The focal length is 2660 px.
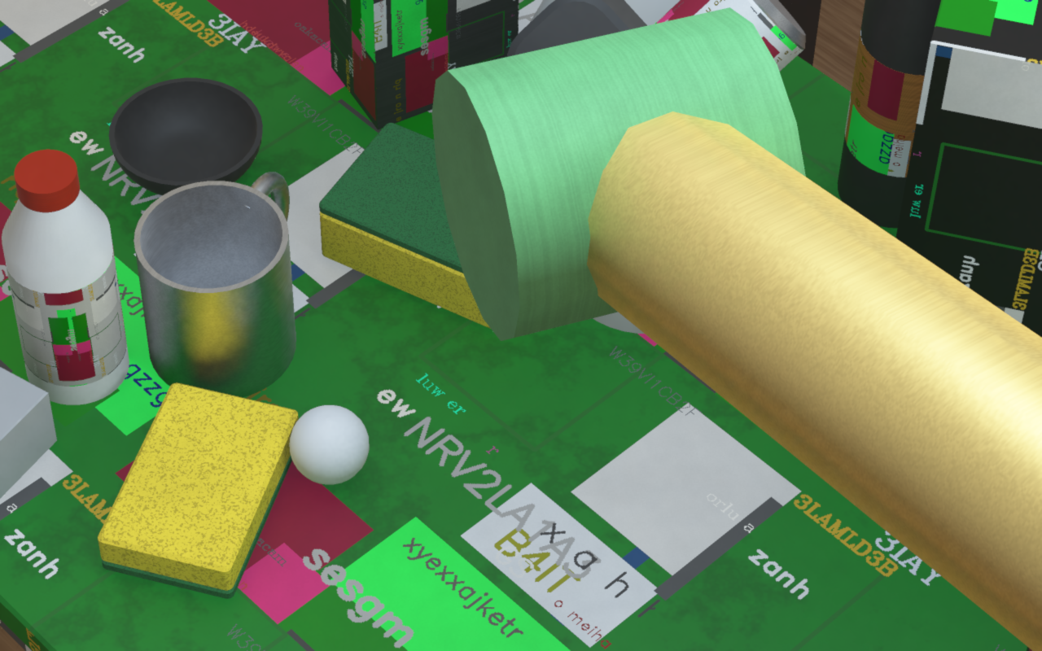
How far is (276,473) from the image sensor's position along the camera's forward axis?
1.323 m

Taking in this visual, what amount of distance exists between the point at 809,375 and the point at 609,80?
0.513ft

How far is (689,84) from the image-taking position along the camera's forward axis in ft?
3.007

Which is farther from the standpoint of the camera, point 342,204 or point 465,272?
point 342,204

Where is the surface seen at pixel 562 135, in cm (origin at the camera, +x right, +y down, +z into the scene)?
(1.4, -6.4, 90.4)

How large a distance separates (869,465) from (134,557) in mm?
580

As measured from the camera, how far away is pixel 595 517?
1.330 metres

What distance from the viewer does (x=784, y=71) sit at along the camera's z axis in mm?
1547

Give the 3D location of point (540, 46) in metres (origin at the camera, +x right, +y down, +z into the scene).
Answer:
(0.008, -0.112, 1.068)

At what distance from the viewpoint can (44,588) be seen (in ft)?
4.251

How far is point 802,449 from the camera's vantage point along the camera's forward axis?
0.826 metres

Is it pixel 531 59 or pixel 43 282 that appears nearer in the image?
pixel 531 59

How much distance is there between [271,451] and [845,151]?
365 mm

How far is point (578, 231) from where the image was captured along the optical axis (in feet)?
2.965

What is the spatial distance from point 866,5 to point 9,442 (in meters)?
0.490

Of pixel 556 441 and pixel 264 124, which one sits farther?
pixel 264 124

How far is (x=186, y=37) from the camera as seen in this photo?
5.109 ft
